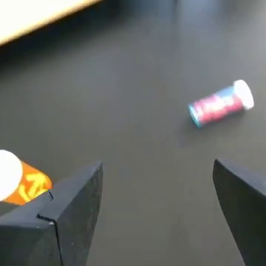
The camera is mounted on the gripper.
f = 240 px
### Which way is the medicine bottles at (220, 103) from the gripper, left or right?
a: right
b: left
a

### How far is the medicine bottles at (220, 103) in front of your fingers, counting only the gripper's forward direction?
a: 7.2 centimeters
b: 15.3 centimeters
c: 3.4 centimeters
b

